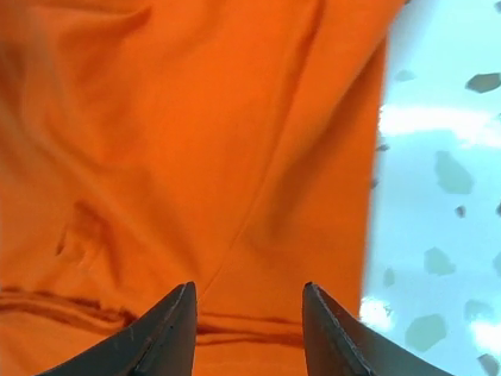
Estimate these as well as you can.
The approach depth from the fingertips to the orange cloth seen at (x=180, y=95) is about 123 mm.
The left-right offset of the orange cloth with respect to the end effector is 35 mm to the left.
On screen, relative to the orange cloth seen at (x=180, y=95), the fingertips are lower.
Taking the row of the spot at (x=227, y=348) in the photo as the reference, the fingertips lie above it.
